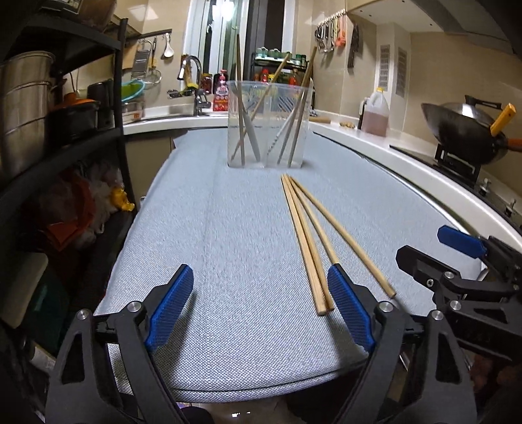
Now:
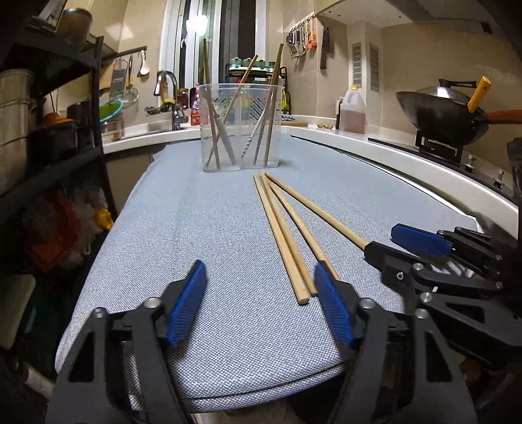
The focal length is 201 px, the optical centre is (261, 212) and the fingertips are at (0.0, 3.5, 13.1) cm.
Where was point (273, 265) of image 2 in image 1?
[296, 275]
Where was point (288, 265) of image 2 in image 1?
[311, 276]
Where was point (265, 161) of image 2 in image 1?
[289, 161]
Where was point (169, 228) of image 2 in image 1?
[198, 229]
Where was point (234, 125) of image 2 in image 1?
[262, 116]
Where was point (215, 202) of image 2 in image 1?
[241, 204]
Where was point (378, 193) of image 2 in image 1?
[394, 207]
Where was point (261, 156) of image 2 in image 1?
[286, 155]
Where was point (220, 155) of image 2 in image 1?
[245, 151]
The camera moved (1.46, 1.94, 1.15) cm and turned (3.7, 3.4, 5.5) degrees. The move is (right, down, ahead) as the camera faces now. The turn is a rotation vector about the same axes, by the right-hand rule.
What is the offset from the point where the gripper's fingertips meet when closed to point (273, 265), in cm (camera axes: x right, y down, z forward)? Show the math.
Match in image 1: (296, 275)
Lens distortion: too large to triangulate
Estimated depth ≈ 13.4 cm
Right of the camera = (x − centre x) × depth ÷ focal length = (273 − 261) × 13.4 ÷ 201 = 0.8 cm
Down from the camera = (y − centre y) × depth ÷ focal length = (265 − 212) × 13.4 ÷ 201 = 3.5 cm
From the fingertips = (right, down, depth) − fingertips = (0.8, 3.5, 13.4) − (0.0, 3.5, 13.1) = (0.8, 0.0, 0.3) cm
Would the fingertips close on that exact spot? yes
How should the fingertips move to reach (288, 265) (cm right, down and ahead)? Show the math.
Match in image 1: (311, 276)
Lens distortion: too large to triangulate
Estimated depth ≈ 13.0 cm
Right of the camera ≈ 1.8 cm
Down from the camera ≈ 3.6 cm
From the fingertips = (right, down, depth) − fingertips = (1.8, 3.6, 13.0) − (0.0, 3.5, 13.1) = (1.8, 0.1, -0.1) cm
Would the fingertips close on that exact spot? yes
